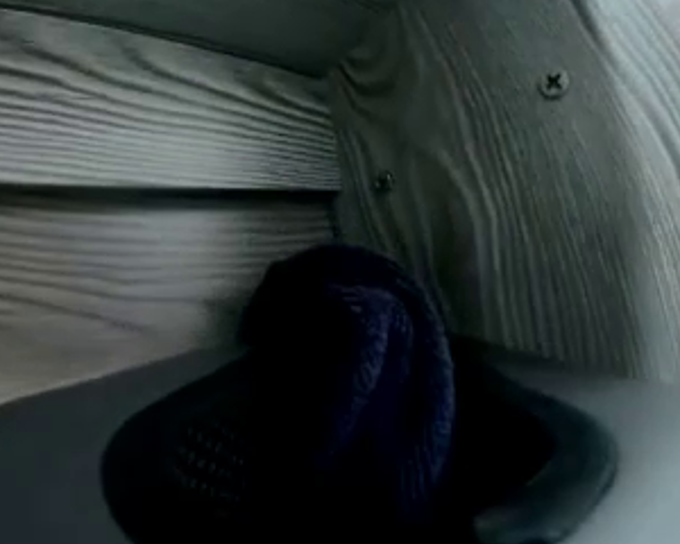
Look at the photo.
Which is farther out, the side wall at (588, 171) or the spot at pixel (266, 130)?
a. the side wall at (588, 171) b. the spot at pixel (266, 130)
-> b. the spot at pixel (266, 130)
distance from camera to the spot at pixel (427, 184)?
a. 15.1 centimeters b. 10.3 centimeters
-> b. 10.3 centimeters
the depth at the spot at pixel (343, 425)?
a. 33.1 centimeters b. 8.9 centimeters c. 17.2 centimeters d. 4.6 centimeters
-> b. 8.9 centimeters
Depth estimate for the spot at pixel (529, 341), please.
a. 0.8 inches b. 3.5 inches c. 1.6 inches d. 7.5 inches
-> b. 3.5 inches
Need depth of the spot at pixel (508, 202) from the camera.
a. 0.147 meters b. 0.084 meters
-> b. 0.084 meters
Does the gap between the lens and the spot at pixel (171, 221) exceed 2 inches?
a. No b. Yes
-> b. Yes
